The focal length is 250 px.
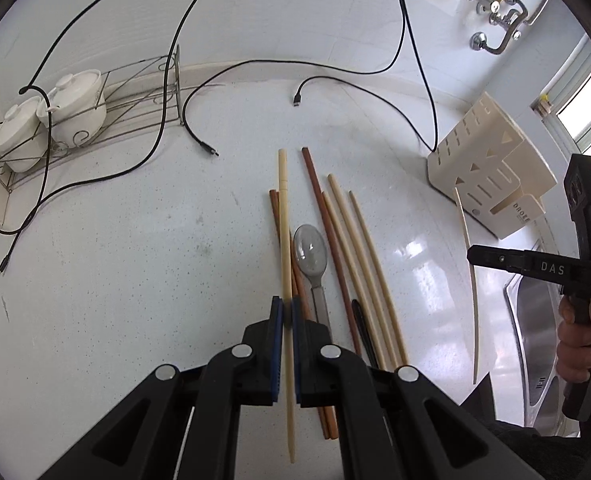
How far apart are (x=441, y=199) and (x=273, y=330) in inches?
13.95

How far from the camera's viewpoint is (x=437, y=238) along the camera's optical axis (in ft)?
0.96

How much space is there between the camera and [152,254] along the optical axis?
7.79 inches

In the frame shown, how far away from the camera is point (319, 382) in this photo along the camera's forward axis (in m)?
0.07

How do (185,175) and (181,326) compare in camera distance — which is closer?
(181,326)

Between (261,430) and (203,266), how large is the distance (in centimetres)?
15.5

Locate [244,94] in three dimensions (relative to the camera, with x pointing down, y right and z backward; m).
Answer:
(-0.222, -0.076, -0.320)

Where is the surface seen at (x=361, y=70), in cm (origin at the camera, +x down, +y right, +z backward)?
(-34.3, 13.5, -39.6)

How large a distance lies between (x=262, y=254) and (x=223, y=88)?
0.28 m

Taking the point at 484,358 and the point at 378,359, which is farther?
the point at 484,358

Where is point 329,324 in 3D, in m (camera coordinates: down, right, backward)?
(0.074, 0.030, -0.206)

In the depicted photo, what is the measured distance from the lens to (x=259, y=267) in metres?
0.22

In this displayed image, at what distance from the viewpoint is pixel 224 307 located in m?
0.20

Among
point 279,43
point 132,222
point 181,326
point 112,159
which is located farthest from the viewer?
point 279,43

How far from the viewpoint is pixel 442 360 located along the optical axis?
0.22 metres

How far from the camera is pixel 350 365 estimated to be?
6.7cm

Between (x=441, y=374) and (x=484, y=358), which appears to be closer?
(x=441, y=374)

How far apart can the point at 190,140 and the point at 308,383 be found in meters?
0.29

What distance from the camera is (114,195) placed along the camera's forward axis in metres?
0.21

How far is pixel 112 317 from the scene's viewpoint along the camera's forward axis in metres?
0.16

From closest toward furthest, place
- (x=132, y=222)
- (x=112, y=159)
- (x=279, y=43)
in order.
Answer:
(x=132, y=222) < (x=112, y=159) < (x=279, y=43)

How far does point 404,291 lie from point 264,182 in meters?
0.20

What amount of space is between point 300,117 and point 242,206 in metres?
0.17
